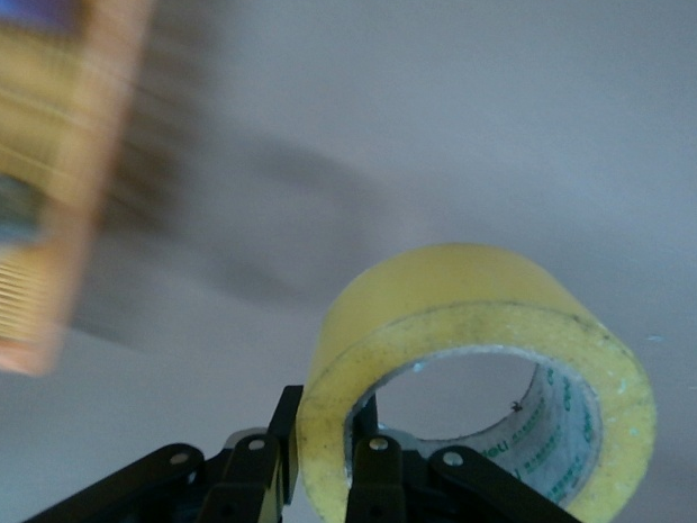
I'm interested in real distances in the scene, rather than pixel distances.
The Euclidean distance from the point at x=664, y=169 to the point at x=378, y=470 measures 297 millimeters.
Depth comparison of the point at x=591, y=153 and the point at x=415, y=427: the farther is the point at x=415, y=427.
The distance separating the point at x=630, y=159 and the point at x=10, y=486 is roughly 547 millimeters.
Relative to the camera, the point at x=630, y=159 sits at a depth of 285 millimeters.
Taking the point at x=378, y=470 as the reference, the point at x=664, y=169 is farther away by 181 millimeters.
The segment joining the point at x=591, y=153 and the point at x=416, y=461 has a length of 253 millimeters.
